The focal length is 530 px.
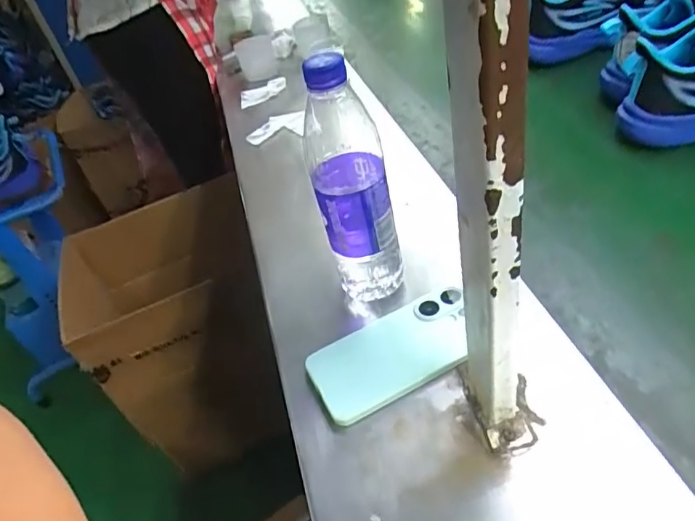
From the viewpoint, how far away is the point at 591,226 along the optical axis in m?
0.544

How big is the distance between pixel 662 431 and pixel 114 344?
822 mm

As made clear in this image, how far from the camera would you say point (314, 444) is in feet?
1.374

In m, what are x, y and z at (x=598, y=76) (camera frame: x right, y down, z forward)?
(0.343, -0.251, 0.722)

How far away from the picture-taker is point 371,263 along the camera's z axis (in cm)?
48.8

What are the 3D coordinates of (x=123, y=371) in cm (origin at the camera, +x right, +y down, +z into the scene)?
(-39.4, 19.5, 92.7)

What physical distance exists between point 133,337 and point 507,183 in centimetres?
81.9

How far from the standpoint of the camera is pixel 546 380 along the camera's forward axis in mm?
405

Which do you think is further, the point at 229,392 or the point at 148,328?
the point at 229,392

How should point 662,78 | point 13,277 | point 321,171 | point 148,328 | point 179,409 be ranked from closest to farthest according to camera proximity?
point 321,171
point 662,78
point 148,328
point 179,409
point 13,277

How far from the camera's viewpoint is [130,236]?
1151 millimetres

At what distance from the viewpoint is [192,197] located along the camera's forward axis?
111.7 cm

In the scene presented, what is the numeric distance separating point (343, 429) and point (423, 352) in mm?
91

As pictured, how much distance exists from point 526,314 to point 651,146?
1.143 feet

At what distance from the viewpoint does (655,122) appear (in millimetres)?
584

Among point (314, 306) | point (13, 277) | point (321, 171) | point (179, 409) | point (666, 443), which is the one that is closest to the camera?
point (666, 443)

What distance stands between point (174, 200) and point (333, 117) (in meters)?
0.793

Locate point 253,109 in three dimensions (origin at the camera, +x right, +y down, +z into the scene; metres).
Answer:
(-0.160, -0.259, 0.905)

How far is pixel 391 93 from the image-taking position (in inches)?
34.09

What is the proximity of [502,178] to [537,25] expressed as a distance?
0.605 meters

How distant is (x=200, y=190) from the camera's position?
1.120 meters

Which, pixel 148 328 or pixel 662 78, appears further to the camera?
pixel 148 328

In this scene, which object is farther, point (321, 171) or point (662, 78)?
point (662, 78)
